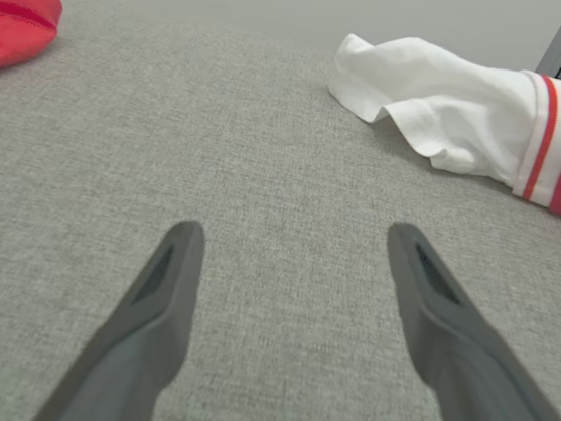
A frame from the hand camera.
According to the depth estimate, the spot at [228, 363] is 14.0 cm from the camera.
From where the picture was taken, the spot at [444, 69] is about 21.8 cm away.
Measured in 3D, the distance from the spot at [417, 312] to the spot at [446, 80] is 16.5 cm.
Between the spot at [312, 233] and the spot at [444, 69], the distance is 10.2 cm.
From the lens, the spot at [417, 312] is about 8.1 cm away.
